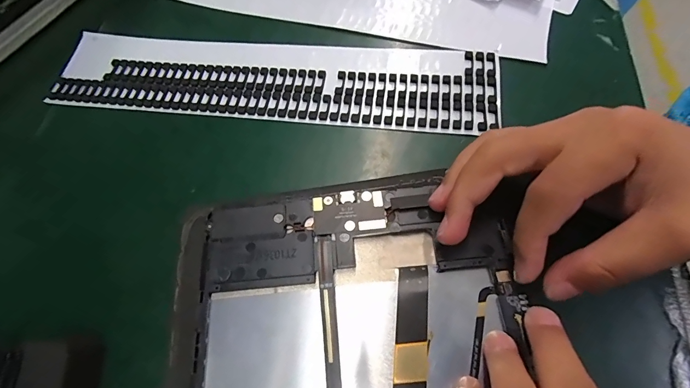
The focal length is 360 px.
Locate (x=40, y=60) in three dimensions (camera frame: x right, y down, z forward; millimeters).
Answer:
(-233, -102, 272)

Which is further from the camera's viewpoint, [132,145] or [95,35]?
[95,35]

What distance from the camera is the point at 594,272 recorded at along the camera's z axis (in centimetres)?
13.8

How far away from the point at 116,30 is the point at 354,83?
7.87 inches

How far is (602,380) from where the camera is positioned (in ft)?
0.544

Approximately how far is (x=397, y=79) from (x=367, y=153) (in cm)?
5.8

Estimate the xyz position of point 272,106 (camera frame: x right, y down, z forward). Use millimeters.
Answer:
(-48, -58, 235)

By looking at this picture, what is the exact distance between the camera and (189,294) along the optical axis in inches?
6.82

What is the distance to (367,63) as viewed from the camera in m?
0.244

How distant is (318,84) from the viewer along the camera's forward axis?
0.239m

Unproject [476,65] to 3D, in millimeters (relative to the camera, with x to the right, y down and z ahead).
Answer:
(85, -83, 231)

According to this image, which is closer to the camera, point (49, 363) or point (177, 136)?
point (49, 363)

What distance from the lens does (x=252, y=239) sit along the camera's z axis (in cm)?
17.8

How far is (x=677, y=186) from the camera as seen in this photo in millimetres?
127

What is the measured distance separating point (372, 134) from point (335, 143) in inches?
0.93

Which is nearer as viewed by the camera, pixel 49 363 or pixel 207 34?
pixel 49 363

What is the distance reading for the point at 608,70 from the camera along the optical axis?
22.5 centimetres

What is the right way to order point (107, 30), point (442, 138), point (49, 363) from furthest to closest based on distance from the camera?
point (107, 30)
point (442, 138)
point (49, 363)

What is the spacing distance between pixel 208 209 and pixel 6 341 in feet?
0.341

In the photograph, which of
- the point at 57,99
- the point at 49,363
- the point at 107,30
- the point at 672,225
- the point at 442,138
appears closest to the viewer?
the point at 672,225

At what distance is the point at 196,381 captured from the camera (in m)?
0.155

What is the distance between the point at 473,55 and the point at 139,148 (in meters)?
0.227

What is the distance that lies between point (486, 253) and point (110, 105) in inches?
10.23
